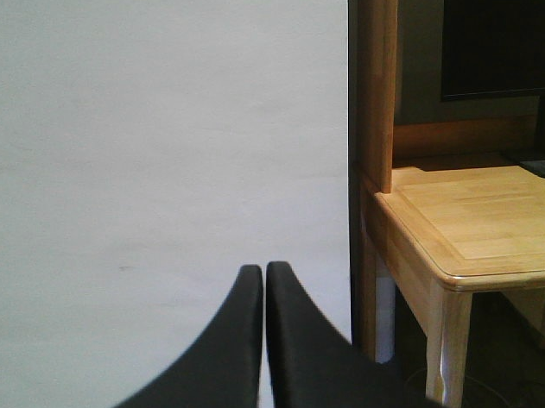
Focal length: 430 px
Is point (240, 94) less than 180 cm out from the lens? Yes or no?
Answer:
Yes.
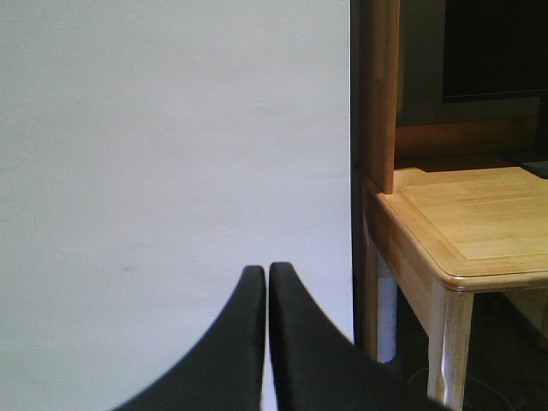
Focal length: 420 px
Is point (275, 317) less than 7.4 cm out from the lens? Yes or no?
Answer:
No.
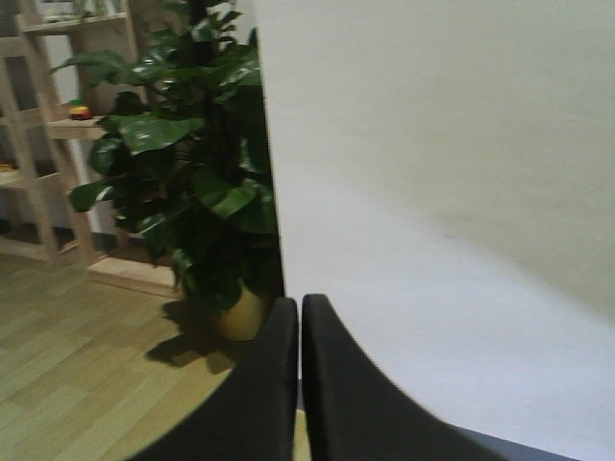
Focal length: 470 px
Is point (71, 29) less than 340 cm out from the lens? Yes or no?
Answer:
Yes.
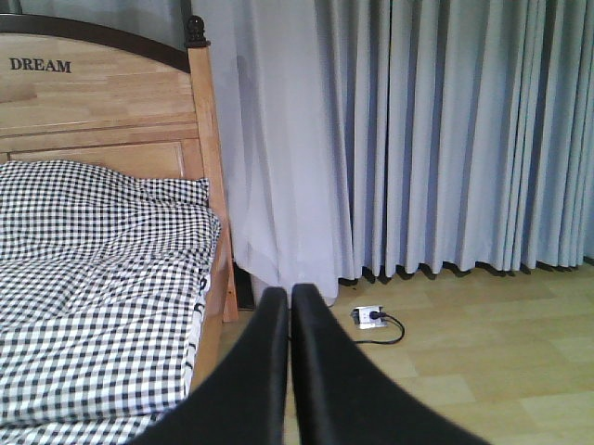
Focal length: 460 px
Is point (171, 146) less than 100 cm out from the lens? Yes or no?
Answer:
No.
